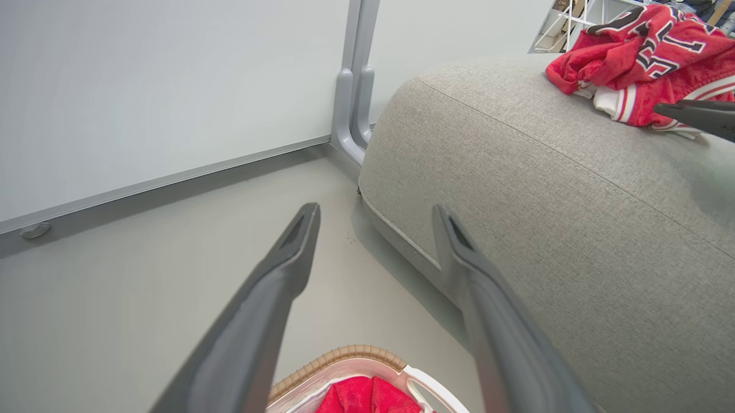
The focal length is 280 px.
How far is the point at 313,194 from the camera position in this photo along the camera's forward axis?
2.082 ft

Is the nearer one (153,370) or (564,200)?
(564,200)

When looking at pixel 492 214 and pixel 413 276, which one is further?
pixel 413 276

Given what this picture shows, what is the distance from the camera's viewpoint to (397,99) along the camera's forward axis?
15.86 inches

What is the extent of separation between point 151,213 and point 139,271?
12.8cm

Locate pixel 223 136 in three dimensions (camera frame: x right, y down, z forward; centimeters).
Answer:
(-26.9, -11.0, 50.9)

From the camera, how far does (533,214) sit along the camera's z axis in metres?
0.292

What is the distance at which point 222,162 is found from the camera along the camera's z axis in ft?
1.772

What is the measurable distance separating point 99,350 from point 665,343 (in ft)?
2.066

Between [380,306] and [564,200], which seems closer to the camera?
[564,200]

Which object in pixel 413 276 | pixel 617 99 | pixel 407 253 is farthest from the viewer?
pixel 413 276

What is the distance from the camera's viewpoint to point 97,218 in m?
0.472

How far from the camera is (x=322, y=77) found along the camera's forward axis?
0.583 meters

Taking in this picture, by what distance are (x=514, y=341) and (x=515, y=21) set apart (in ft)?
4.118

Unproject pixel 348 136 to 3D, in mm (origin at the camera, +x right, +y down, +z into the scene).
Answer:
(-52, -148, 691)

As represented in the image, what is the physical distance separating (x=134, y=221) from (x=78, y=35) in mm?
306

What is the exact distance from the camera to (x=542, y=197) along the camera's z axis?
0.286 metres

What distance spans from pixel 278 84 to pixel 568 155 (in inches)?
18.68

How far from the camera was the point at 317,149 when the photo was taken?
30.30 inches

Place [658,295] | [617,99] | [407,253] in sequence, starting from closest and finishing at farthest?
[658,295] → [617,99] → [407,253]

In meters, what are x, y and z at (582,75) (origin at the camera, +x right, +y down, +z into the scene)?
(0.250, -0.142, 0.324)

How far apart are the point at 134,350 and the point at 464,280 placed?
1.526 feet

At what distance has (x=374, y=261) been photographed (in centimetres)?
53.3
